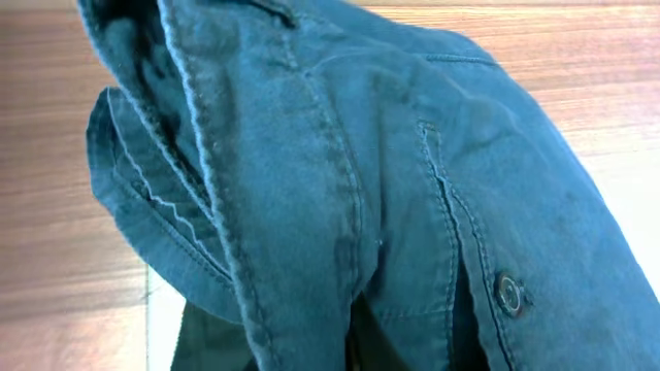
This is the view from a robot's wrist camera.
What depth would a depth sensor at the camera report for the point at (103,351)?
Looks like 0.233 metres.
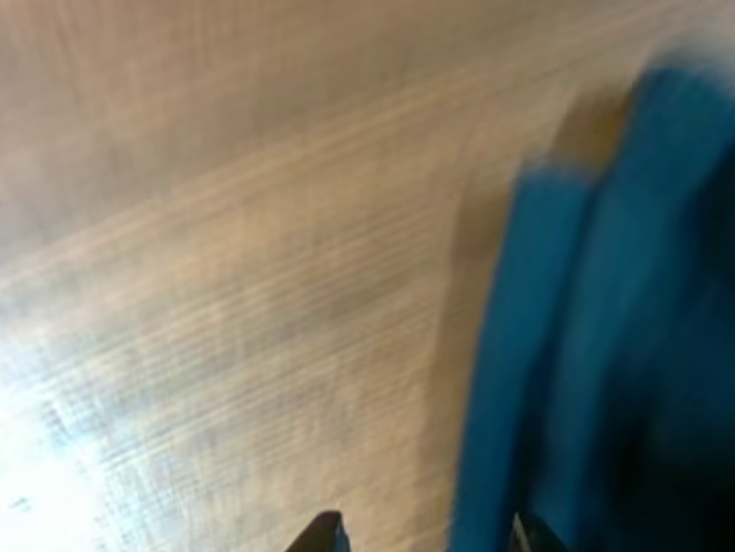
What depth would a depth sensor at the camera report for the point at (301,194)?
Looks like 0.143 metres.
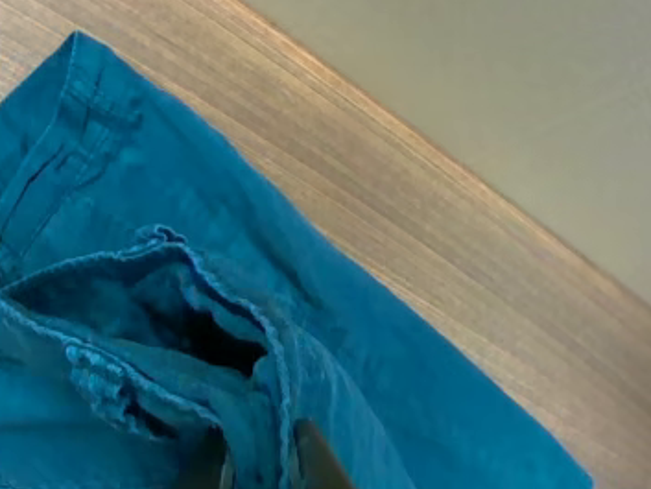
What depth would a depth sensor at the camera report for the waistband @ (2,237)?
Looks like 0.277 metres.
